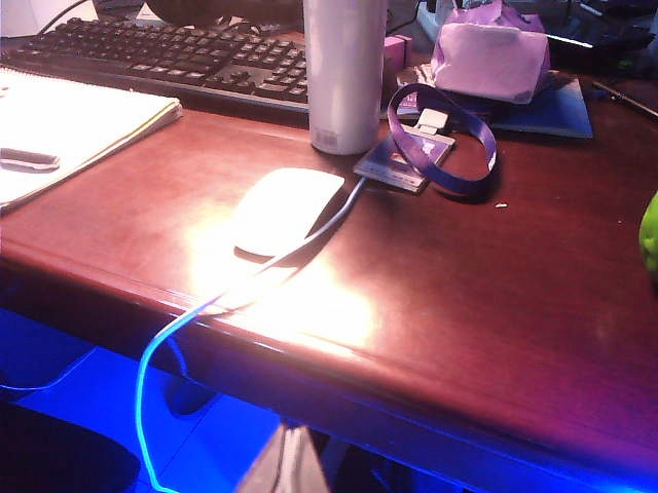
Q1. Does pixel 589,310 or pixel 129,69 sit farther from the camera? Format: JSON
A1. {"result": "pixel 129,69"}

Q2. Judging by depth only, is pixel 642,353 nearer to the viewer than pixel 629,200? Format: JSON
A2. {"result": true}

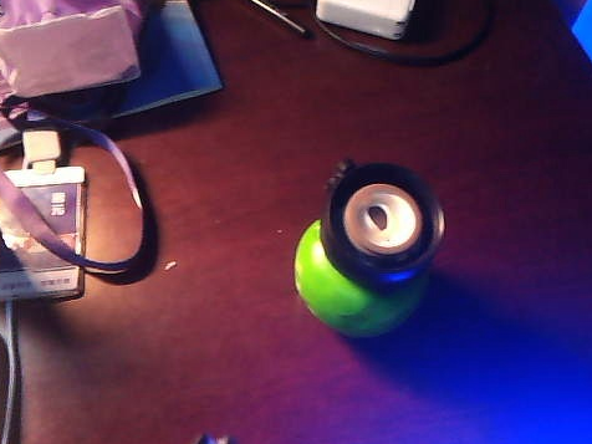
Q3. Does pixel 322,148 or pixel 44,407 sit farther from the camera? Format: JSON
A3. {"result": "pixel 322,148"}

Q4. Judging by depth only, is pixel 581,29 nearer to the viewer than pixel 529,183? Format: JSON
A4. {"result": false}

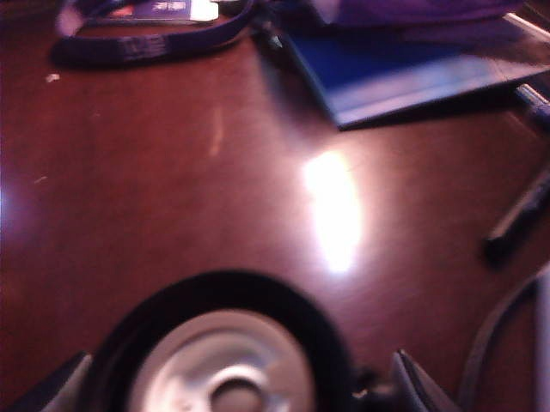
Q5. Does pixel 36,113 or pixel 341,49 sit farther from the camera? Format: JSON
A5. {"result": "pixel 341,49"}

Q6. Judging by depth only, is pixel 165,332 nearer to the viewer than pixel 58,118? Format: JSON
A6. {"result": true}

